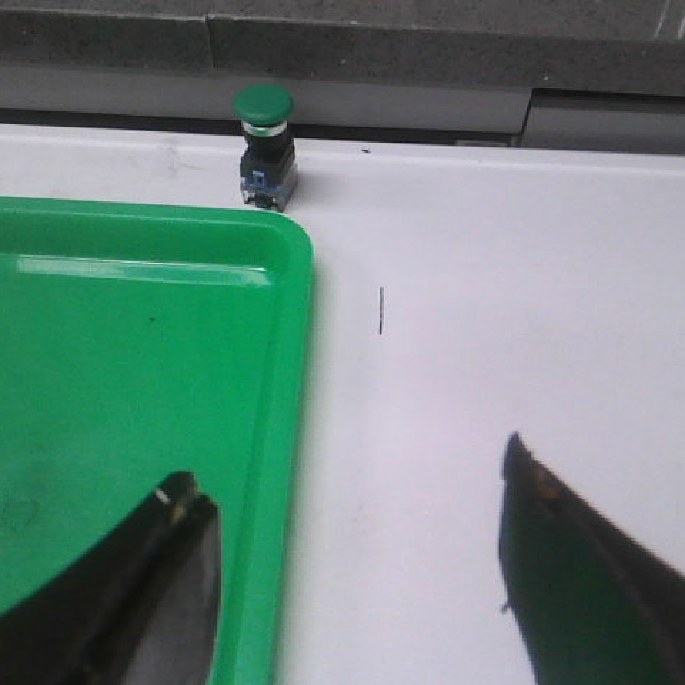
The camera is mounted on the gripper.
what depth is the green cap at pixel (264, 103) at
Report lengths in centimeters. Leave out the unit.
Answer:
43.8
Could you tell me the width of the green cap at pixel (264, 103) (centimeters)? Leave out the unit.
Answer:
3.6
